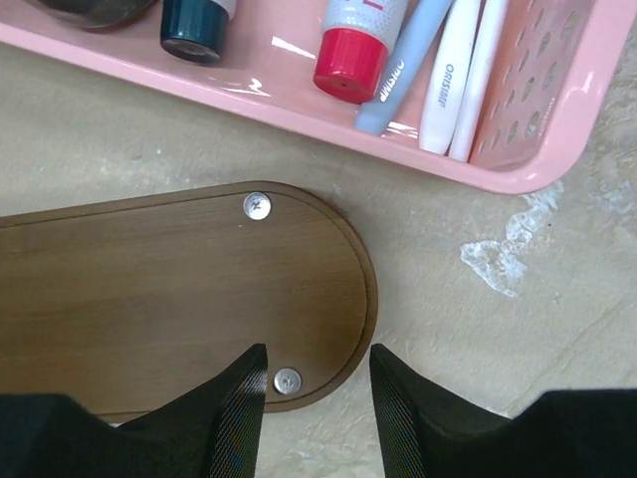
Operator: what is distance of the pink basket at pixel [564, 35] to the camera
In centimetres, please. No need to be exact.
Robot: approximately 12 centimeters
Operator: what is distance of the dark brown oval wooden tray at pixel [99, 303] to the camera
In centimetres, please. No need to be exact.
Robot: approximately 19 centimeters
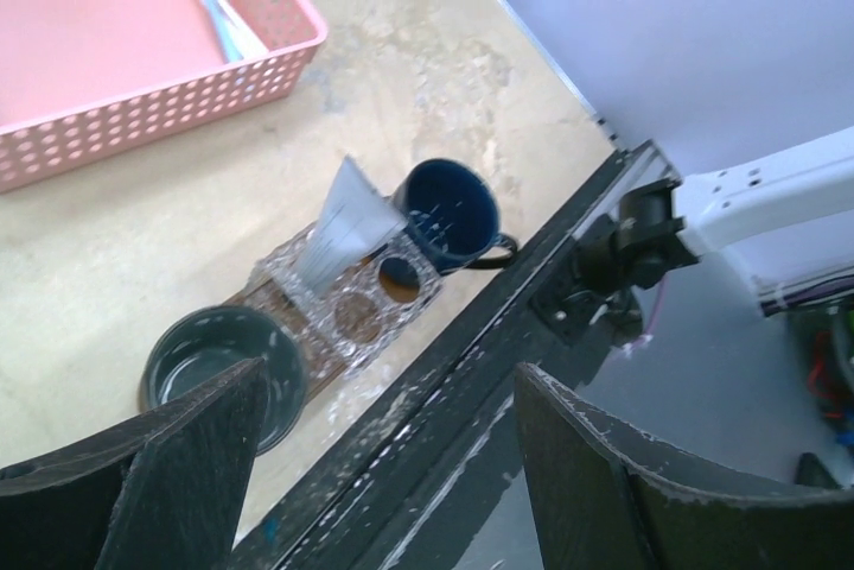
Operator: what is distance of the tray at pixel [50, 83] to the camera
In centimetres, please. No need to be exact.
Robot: approximately 41 centimeters
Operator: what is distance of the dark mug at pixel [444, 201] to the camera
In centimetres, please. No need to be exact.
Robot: approximately 46 centimeters
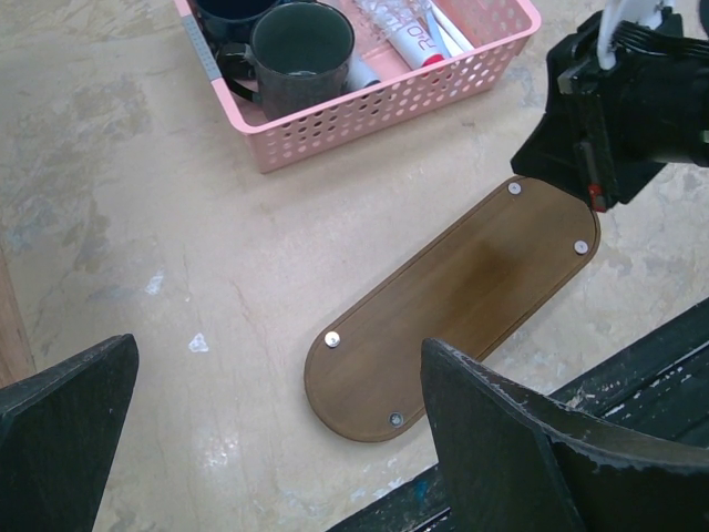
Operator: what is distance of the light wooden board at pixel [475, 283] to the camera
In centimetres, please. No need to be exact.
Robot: approximately 41 centimeters
